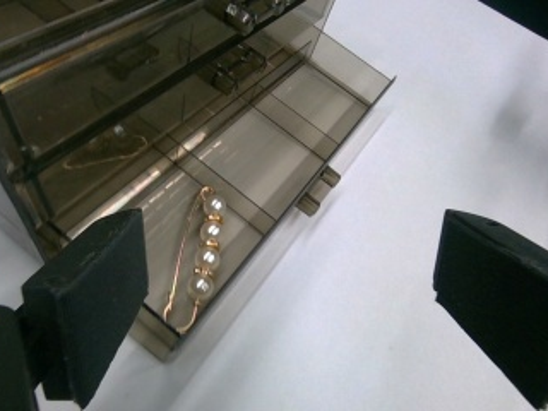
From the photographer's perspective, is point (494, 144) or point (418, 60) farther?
point (418, 60)

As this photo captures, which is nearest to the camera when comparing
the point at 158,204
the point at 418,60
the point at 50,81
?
the point at 50,81

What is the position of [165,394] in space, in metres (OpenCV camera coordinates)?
(-0.045, 0.078, 0.150)

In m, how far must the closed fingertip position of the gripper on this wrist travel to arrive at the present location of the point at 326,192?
0.099

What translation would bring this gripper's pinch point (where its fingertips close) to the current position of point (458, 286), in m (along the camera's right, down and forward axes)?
(0.037, 0.011, -0.027)

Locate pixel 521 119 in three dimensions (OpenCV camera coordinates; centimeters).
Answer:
(22.0, -7.7, 33.8)

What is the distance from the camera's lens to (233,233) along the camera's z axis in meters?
0.196

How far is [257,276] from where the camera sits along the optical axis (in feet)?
0.619

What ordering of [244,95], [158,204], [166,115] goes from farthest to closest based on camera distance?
1. [244,95]
2. [158,204]
3. [166,115]

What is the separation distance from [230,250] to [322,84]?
0.516 ft

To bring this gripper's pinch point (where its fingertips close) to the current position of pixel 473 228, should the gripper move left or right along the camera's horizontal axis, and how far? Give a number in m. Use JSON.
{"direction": "right", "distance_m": 0.039}

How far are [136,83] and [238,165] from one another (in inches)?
3.85

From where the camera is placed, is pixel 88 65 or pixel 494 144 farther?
pixel 494 144

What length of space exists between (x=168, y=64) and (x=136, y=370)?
0.124 metres

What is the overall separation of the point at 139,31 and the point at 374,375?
17.6 cm

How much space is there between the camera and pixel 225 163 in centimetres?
21.7

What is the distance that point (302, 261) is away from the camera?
0.201 metres

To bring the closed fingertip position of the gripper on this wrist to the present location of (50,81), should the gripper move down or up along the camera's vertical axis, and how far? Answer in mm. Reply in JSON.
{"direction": "up", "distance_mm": 40}

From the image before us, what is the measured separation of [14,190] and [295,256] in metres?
0.133

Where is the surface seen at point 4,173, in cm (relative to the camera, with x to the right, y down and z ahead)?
(-7.5, -0.9, 10.0)

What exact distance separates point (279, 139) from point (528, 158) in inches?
8.47

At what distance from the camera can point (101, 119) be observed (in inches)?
4.88

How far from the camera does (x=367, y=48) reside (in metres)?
0.326

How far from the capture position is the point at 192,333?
0.165 metres

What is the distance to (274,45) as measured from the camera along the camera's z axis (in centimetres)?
21.6

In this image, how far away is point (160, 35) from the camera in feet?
0.400

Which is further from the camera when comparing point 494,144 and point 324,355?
point 494,144
